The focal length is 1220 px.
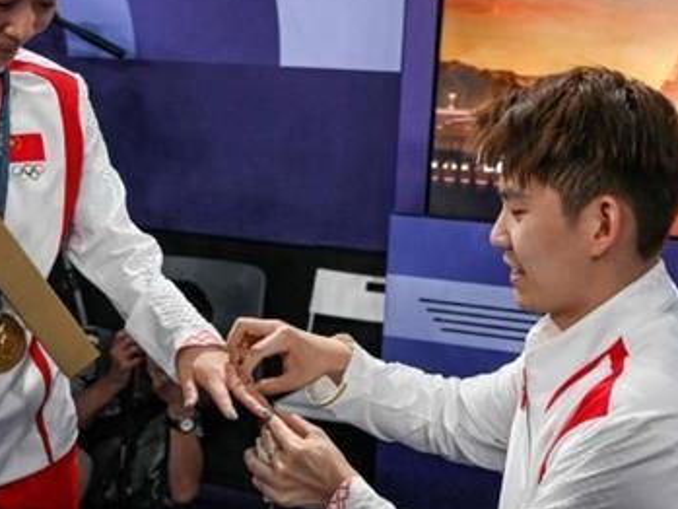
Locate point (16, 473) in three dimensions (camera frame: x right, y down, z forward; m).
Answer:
(-0.55, 0.37, 2.04)

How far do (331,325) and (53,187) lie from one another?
2.37 metres

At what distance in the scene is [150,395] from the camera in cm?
368

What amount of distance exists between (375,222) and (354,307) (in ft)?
1.06

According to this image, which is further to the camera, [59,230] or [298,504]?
[59,230]

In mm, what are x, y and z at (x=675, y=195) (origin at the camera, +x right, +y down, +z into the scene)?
(451, -77, 1679)

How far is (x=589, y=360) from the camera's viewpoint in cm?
166

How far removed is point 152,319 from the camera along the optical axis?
2.19m

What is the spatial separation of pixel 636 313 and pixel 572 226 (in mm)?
148

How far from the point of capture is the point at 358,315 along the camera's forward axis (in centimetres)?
428

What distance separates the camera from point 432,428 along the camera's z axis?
2.16 m

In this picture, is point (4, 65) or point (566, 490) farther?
point (4, 65)

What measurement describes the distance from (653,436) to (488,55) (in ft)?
7.10

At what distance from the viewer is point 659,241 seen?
1.71 m

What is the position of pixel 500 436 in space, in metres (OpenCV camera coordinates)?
(0.28, 0.32, 2.11)

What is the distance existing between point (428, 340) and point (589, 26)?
97cm

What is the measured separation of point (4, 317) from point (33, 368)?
113 millimetres

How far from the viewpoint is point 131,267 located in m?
2.19

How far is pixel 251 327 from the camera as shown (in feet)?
7.01

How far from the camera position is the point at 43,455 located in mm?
2084
